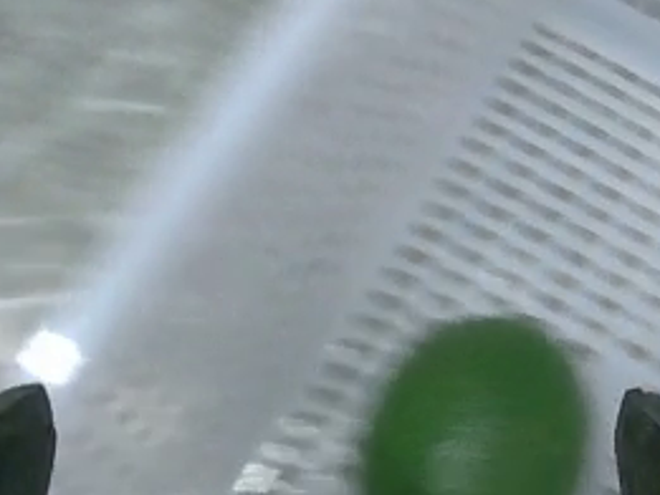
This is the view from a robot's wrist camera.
Say the depth of the point at (x=496, y=155). I need it in cm. Round it. Leave out the unit.
36
At what distance from the camera does the point at (x=276, y=135) appear? I need it in cm. Round it. Leave out the unit.
25
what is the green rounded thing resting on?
a pale slotted surface
How far is the blurred green fruit @ (x=471, y=463) from me, looking through this camera? I need it in cm. Round it. Leave out the unit.
26
Between the point at (x=360, y=31) and the point at (x=529, y=152), how much farther out is the latter? I need it in cm. Round it. Leave out the unit.
9
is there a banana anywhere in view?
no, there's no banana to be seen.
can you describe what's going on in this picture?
a blurry close-up looks down into what seems to be a white or pale grey plastic container with rows of small slots. a smooth, rounded object sits near the bottom of the view, with dark gripper tips at the lower corners. there's a bright glare spot on the left and a pale, streaky surface beyond the container's edge.
